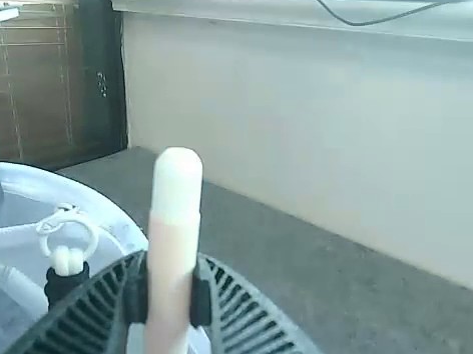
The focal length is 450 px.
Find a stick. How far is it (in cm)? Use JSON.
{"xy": [171, 228], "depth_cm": 11.2}
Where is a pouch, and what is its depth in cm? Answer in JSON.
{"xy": [25, 204], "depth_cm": 22.2}
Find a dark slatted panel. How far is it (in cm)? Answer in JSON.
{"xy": [44, 88], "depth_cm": 73.9}
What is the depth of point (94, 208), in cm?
19.6
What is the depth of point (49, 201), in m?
0.213
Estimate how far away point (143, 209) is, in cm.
61.9
